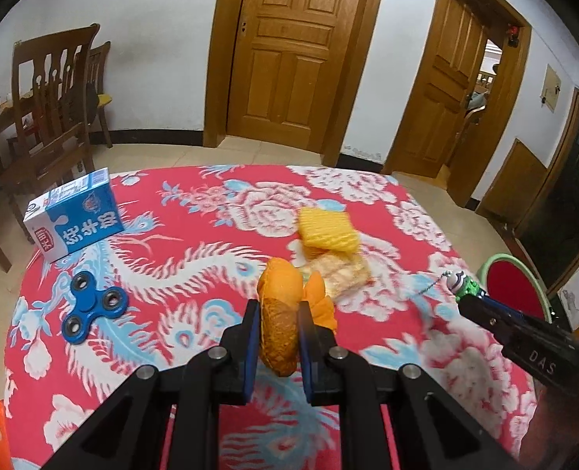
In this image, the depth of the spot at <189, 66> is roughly 120.2 centimetres.
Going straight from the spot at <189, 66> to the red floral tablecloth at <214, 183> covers 149.4 centimetres.
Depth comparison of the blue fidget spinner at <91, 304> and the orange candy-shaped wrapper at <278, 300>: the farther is the blue fidget spinner.
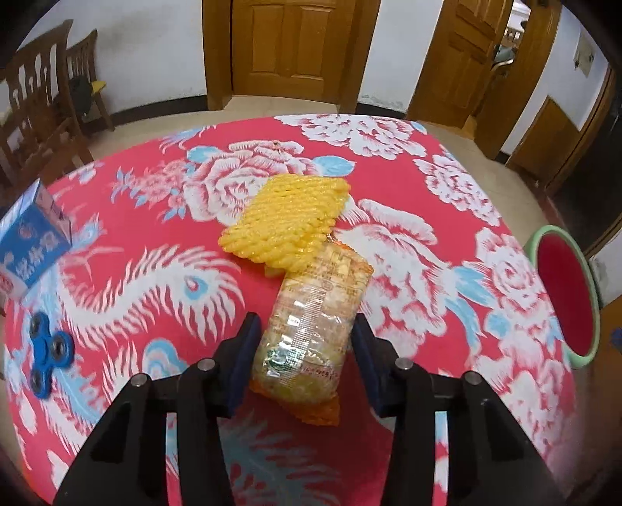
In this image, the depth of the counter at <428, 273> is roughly 15.7 centimetres.
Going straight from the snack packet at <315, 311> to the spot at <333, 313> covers 0.9 centimetres.
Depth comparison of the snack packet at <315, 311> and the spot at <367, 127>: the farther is the spot at <367, 127>.
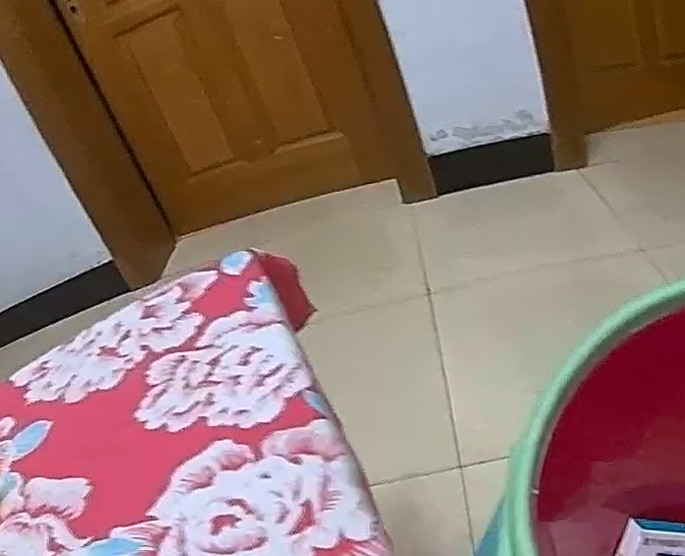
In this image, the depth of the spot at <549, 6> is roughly 143.4 centimetres.
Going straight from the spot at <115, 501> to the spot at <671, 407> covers 32.3 centimetres.
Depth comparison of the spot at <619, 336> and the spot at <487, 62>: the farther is the spot at <487, 62>.
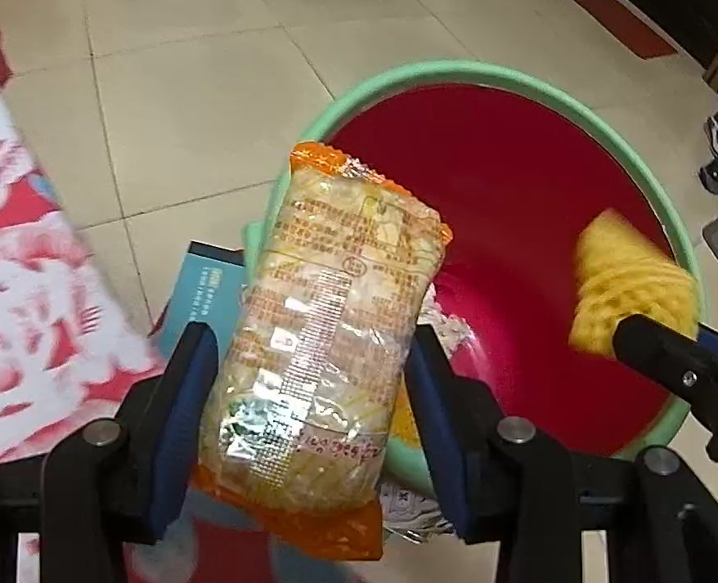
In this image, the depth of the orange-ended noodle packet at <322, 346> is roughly 11.1 centimetres.
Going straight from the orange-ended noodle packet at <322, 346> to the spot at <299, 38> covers 124.0 centimetres.
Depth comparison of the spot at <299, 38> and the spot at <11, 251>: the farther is the spot at <299, 38>.
